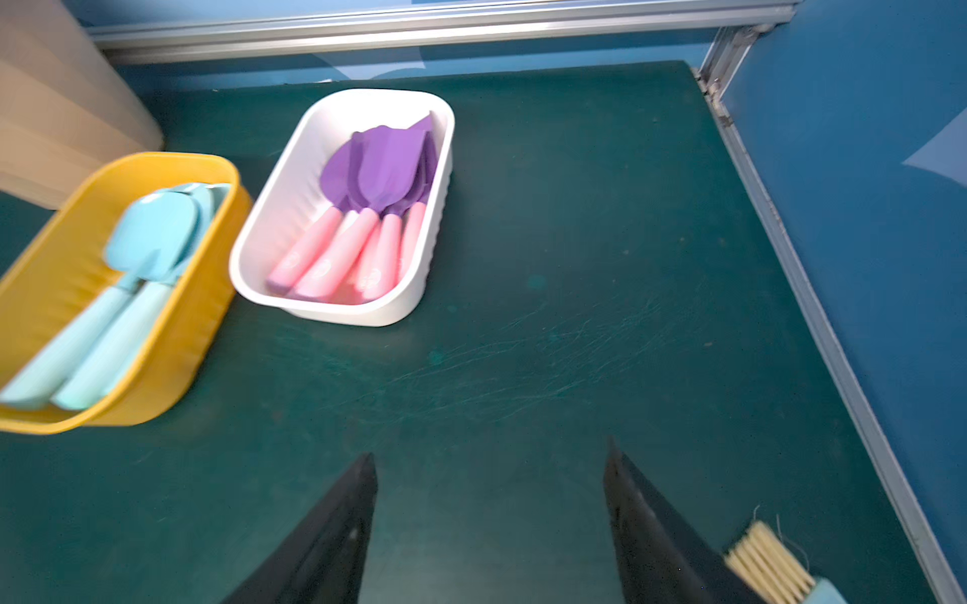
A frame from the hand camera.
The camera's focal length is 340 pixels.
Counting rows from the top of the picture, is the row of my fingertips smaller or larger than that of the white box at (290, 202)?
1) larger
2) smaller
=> 1
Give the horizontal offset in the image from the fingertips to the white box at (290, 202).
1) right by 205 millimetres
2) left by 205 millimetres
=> 2
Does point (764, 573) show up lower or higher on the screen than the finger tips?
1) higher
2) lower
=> 2
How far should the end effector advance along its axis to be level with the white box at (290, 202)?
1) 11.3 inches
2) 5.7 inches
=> 1
